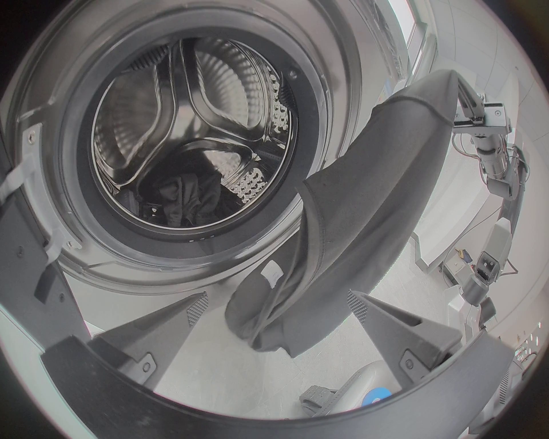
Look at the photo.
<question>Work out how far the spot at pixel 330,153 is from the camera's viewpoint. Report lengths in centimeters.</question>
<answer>Looks like 24 centimeters.</answer>
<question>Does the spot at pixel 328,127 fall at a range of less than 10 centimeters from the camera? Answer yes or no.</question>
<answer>no</answer>
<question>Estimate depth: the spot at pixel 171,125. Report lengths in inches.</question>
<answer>10 inches, roughly.</answer>
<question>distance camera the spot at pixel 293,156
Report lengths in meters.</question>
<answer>It's 0.25 meters away.</answer>
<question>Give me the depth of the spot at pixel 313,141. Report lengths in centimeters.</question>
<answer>Its depth is about 20 centimeters.</answer>
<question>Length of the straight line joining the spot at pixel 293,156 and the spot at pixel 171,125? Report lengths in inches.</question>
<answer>I'd say 11 inches.</answer>
